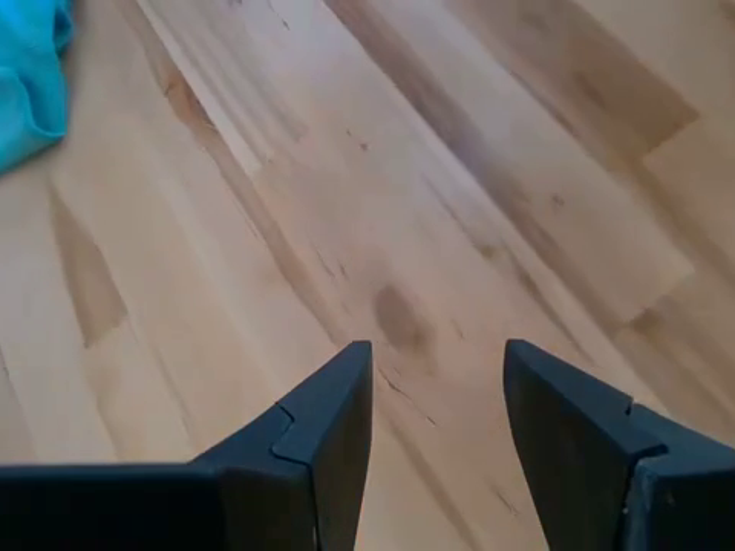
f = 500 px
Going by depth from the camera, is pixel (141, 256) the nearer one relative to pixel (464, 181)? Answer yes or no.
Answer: no
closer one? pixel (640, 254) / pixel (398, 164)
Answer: pixel (640, 254)
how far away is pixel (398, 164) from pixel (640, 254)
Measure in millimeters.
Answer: about 114 mm
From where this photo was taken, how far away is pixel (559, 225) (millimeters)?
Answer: about 207 mm
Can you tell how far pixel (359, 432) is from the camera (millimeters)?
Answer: about 84 mm
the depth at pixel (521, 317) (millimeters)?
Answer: about 204 mm
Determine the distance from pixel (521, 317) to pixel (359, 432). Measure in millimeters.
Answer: about 137 mm
